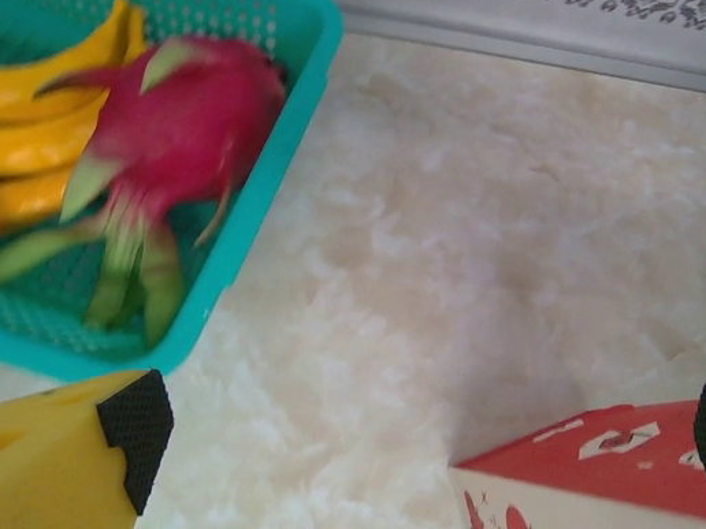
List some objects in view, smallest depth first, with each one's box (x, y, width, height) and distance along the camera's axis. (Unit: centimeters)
1. pink dragon fruit: [0, 37, 285, 309]; 30.5 cm
2. yellow banana: [0, 165, 73, 69]; 32.9 cm
3. yellow banana: [0, 92, 107, 84]; 34.2 cm
4. yellow banana: [123, 5, 26, 58]; 37.2 cm

